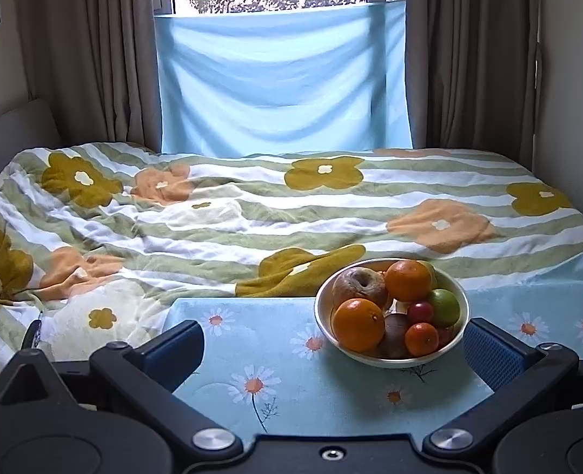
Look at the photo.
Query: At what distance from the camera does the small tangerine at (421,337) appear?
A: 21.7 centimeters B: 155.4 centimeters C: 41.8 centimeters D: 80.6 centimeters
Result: C
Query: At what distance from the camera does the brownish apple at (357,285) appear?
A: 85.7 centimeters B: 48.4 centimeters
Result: B
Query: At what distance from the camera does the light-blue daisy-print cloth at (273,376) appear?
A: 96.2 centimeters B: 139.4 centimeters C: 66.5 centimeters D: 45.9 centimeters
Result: D
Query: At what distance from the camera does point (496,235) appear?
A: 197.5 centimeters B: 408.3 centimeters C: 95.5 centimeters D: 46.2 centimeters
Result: C
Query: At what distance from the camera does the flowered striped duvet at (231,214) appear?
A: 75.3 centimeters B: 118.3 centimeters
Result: B
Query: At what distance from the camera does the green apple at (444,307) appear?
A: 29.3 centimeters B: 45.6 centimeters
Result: B
